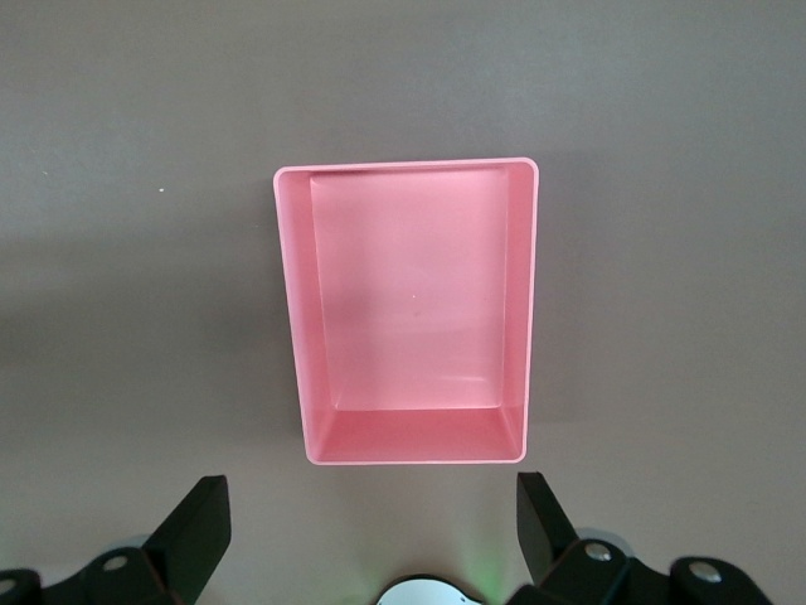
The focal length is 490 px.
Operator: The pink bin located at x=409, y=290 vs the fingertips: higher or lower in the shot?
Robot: higher
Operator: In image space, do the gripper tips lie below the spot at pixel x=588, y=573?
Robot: no
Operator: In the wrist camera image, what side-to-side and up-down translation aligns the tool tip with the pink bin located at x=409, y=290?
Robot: right: 0.019 meters, up: 0.028 meters
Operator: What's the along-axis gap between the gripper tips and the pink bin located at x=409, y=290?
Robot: around 0.419 meters
